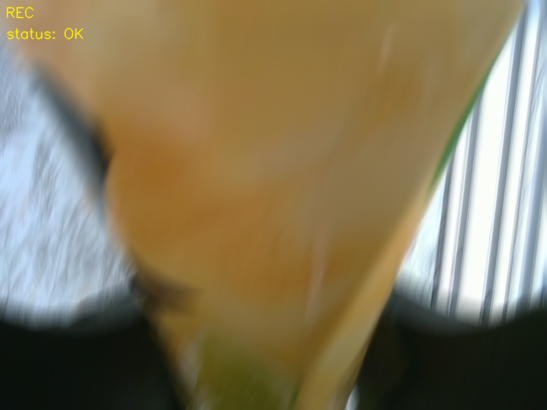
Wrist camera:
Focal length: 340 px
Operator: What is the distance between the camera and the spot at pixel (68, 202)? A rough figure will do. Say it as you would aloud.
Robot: Thirty-nine centimetres
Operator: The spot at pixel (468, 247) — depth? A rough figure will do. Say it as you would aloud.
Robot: Thirty-two centimetres
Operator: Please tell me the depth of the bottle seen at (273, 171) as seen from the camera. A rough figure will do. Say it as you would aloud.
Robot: Five centimetres
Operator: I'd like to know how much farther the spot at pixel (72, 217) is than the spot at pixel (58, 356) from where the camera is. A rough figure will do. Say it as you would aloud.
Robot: Thirty-four centimetres
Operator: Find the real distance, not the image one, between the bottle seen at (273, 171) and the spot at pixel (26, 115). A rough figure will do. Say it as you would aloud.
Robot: Forty-six centimetres
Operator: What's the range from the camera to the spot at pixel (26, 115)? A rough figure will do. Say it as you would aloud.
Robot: Forty centimetres
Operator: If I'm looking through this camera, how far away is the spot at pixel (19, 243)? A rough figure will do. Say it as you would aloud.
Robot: Forty centimetres
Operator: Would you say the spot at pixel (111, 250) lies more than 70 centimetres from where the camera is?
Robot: Nope
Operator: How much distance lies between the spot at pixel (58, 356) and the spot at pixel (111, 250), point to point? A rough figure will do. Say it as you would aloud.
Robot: Thirty-seven centimetres
